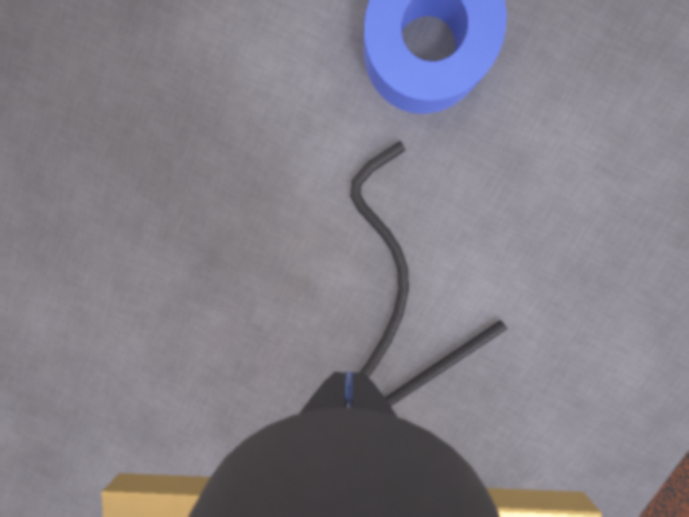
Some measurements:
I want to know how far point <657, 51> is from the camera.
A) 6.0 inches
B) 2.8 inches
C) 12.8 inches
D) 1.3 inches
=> A
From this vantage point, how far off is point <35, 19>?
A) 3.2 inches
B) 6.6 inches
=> B
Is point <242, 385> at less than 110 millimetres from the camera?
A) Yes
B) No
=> B
